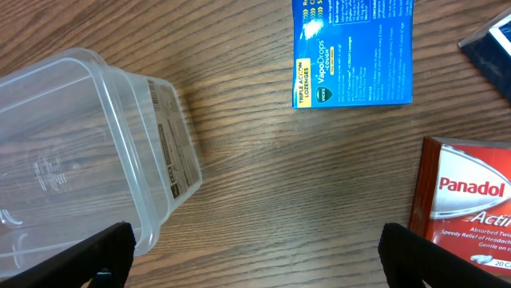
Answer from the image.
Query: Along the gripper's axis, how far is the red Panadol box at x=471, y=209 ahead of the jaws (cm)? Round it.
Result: Ignoring sideways offset, the red Panadol box at x=471, y=209 is ahead of the fingertips along the approach axis by 7 cm.
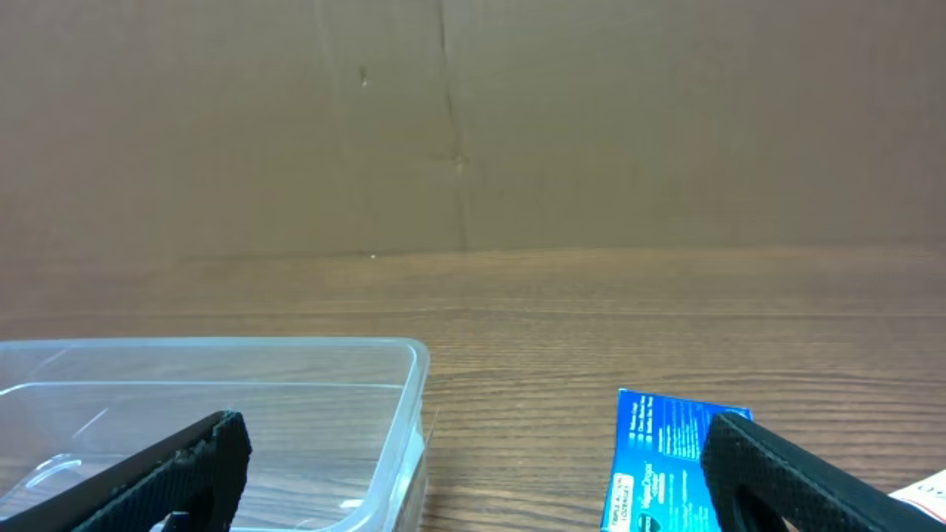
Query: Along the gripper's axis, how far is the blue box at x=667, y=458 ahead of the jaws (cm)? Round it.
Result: Ignoring sideways offset, the blue box at x=667, y=458 is ahead of the fingertips along the approach axis by 13 cm.
